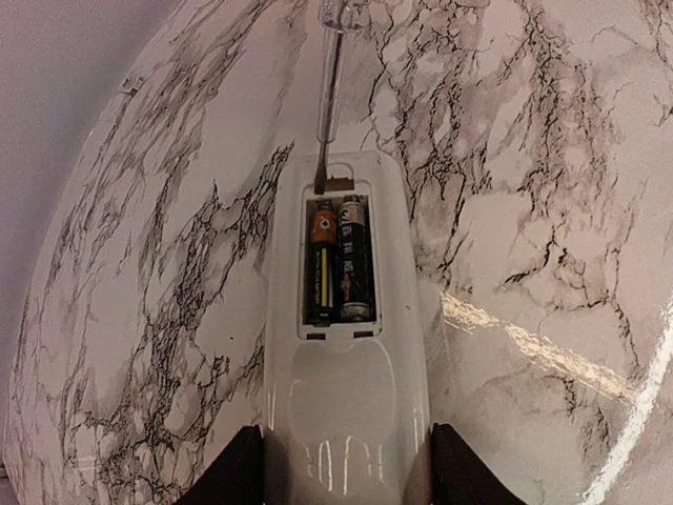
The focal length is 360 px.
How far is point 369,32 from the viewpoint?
0.193 metres

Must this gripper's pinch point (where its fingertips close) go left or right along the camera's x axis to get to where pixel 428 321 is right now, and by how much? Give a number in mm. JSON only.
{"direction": "right", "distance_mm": 33}

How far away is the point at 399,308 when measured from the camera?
103 mm

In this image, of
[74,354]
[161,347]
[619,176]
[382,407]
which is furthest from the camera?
[74,354]

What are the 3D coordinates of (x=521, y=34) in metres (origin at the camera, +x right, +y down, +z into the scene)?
(0.098, -0.125, 0.152)

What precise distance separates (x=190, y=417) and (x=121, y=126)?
0.957 feet

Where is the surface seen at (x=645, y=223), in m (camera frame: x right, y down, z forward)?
(0.126, -0.015, 0.110)

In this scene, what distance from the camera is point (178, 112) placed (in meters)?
0.254

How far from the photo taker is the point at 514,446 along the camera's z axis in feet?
0.371

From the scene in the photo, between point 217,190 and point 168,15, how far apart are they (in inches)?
13.33

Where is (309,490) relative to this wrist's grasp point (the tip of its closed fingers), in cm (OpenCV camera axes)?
(-1.0, 0.8, -1.3)

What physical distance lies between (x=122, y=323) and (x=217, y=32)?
266mm

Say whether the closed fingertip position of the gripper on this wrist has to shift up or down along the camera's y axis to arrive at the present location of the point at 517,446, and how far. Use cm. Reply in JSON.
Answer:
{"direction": "down", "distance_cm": 1.9}

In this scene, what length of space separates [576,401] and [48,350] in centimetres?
42.1

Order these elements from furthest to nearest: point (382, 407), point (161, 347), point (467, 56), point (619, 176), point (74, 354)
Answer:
point (74, 354) → point (161, 347) → point (467, 56) → point (619, 176) → point (382, 407)

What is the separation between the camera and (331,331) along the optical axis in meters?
0.100

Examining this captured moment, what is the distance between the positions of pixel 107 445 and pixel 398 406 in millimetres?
244

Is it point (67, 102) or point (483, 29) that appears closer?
point (483, 29)

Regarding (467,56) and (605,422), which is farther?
(467,56)

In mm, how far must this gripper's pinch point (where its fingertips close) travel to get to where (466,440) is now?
58

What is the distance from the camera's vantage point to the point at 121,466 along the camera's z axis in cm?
19.1

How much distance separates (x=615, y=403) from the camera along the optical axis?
101 millimetres

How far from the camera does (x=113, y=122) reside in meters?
0.311

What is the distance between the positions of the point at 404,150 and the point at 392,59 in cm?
6.5

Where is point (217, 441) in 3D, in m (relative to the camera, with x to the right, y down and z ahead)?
(-0.067, 0.097, 0.165)

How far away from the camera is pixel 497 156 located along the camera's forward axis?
14.4 cm

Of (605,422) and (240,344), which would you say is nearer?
(605,422)
